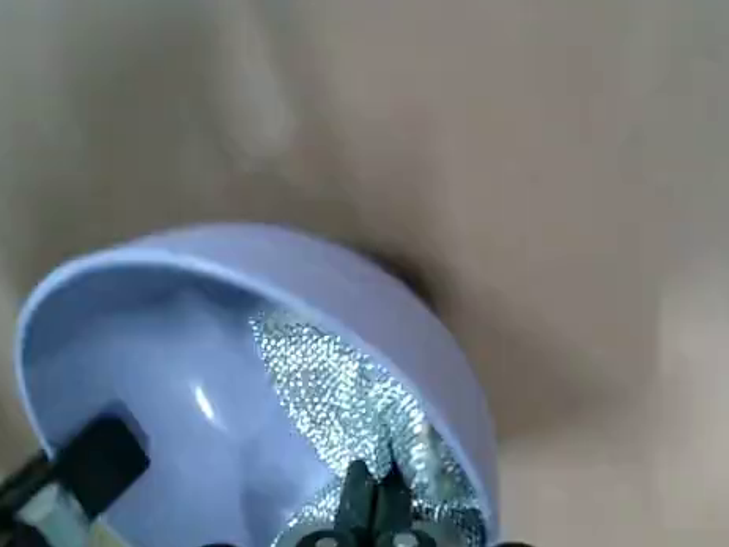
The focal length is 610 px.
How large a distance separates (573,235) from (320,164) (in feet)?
0.24

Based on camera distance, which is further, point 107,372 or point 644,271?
point 107,372

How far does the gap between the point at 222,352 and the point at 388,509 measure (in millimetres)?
104

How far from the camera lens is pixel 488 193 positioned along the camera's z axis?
0.16 meters

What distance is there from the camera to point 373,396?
0.15 m

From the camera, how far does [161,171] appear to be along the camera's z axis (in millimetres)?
203

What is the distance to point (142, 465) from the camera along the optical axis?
0.21m

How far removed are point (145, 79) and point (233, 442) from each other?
0.404 ft

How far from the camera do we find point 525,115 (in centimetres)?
14.7

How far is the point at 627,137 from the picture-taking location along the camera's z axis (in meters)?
0.14

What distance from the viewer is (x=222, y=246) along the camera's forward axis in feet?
0.43

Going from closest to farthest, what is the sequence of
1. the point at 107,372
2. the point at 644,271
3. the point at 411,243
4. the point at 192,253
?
the point at 192,253, the point at 644,271, the point at 411,243, the point at 107,372

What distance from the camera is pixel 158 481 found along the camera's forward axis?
0.708 feet

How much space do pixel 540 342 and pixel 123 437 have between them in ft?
0.45

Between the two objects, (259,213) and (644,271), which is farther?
(259,213)

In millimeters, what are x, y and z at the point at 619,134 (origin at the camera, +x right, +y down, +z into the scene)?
(60, -33, 140)

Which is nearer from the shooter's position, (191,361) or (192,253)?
(192,253)

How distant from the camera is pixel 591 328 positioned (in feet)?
0.56

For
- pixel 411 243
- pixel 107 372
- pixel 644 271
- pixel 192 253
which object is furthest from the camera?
pixel 107 372

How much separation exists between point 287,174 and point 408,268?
46 millimetres

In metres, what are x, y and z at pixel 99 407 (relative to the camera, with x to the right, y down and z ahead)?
(-0.085, 0.043, 0.204)

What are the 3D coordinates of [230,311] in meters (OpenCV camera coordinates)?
(-0.043, 0.012, 0.201)
